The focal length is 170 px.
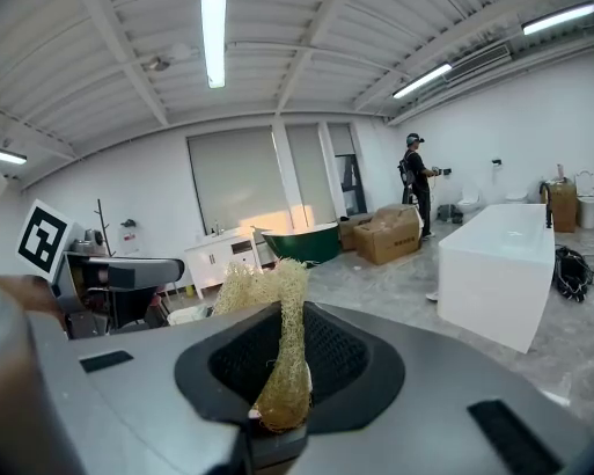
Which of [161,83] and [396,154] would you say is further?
[396,154]

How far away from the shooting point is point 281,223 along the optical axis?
10.445 feet

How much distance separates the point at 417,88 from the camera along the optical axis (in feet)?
8.059

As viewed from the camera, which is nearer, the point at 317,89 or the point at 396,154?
the point at 317,89

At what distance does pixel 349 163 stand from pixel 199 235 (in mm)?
3430

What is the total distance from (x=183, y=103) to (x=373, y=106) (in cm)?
389.2

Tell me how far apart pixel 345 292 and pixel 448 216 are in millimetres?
2895

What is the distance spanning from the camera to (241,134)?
275.9cm

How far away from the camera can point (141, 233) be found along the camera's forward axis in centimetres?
228.4

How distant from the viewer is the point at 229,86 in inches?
74.38

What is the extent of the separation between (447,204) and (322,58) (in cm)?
360.0

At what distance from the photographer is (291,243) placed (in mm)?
2437

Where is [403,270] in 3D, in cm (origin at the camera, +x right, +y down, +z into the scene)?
(122.2, 40.1, 185.2)

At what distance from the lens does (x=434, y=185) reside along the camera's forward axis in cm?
331.9

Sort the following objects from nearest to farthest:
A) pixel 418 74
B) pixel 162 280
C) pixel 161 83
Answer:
pixel 162 280, pixel 161 83, pixel 418 74

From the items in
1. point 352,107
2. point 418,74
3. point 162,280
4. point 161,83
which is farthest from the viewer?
point 352,107

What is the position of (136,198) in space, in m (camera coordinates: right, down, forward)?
(-2.619, -0.564, 2.194)

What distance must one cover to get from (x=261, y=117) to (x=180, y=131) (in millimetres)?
1466

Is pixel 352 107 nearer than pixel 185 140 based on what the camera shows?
No

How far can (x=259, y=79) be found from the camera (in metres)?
1.910

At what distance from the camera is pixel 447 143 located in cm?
270.7

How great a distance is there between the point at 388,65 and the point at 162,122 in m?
3.661

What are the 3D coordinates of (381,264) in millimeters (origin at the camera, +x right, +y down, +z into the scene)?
(1087, 366, 2150)
